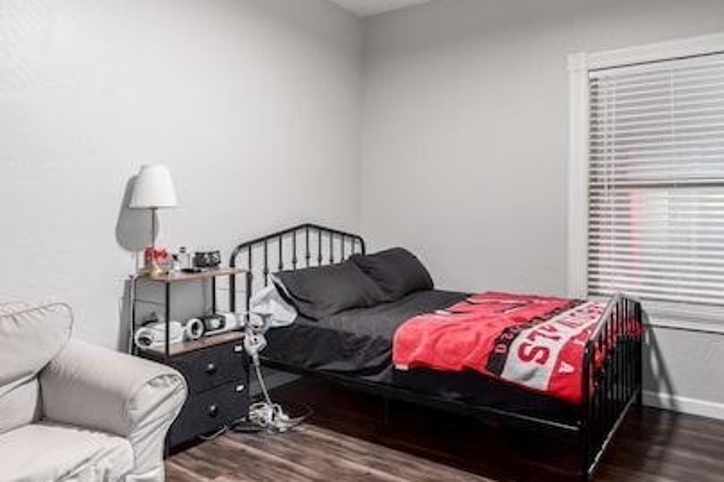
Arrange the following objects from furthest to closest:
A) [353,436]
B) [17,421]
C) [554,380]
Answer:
[353,436]
[554,380]
[17,421]

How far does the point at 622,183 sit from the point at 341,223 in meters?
1.99

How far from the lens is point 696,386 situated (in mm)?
3403

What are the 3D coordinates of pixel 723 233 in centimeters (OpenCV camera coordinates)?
(206, -5, 330)

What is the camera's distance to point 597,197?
367 centimetres

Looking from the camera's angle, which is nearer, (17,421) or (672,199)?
(17,421)

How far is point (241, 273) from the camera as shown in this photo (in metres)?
3.13

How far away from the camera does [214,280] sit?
3.23 m

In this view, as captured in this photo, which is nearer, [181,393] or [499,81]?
[181,393]

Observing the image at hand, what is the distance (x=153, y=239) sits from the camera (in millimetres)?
2833

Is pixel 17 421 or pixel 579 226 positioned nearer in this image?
pixel 17 421

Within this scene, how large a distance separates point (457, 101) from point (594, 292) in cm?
164

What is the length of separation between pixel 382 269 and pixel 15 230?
7.17 ft

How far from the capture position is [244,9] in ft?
11.2

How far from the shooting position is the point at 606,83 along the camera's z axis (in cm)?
359

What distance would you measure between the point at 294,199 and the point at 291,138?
16.9 inches

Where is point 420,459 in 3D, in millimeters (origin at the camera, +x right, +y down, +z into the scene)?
(273, 1047, 2743)

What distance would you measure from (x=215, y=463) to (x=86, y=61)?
2010mm

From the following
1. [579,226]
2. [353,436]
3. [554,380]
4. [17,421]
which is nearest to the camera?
[17,421]

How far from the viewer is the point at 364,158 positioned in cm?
457

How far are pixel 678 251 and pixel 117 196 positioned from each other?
3220mm

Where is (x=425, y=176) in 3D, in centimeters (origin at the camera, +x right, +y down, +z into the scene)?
(48, -50, 427)

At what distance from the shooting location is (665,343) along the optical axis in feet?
11.4
